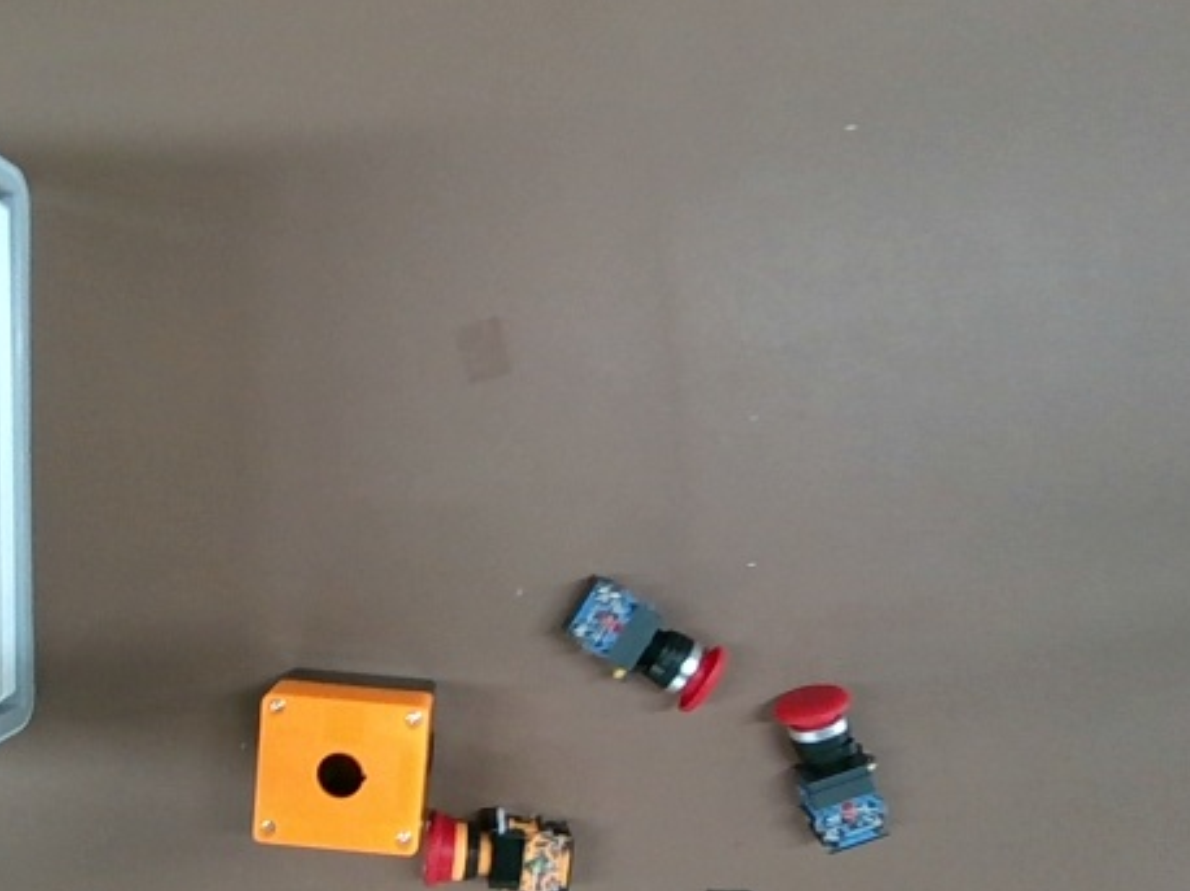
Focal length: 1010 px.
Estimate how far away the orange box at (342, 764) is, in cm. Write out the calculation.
Physical size ≈ 7.8 cm
Opposite edges: (259, 758), (427, 772)
Apparent size = √((427 - 259)² + (772 - 758)²) = 169 px
Distance = focal length × physical size / apparent size = 1010 × 7.8 / 169 = 46.6 cm
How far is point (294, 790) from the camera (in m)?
0.469
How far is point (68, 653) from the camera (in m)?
0.529
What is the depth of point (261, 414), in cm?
51.8
